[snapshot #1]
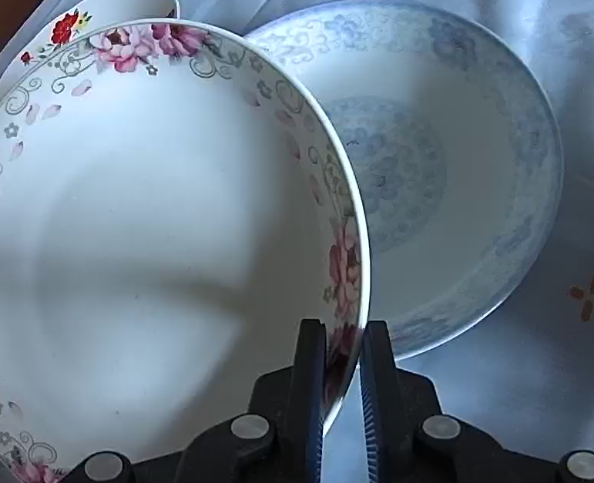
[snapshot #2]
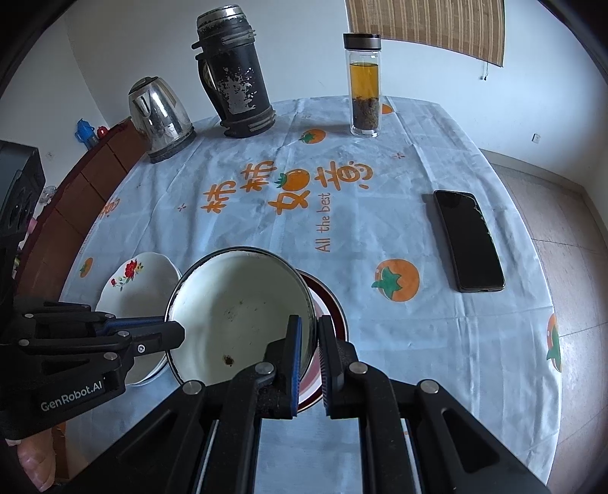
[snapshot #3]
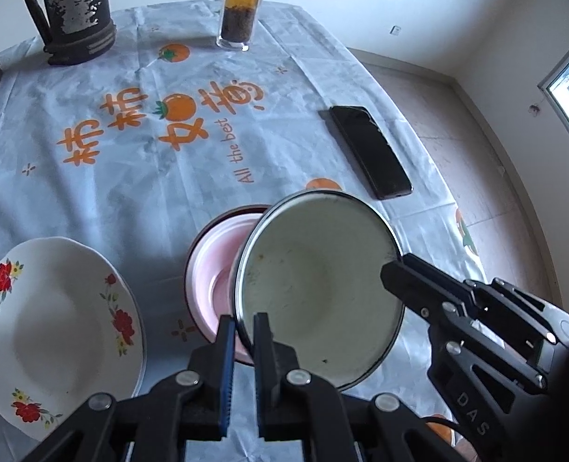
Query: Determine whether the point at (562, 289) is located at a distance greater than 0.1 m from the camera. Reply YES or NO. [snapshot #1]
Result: YES
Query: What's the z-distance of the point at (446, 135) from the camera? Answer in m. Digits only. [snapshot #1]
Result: 0.204
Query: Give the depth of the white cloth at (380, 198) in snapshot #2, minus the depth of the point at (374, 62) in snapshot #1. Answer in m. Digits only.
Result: 0.094
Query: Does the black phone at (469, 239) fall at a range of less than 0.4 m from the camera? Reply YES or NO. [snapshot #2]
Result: YES
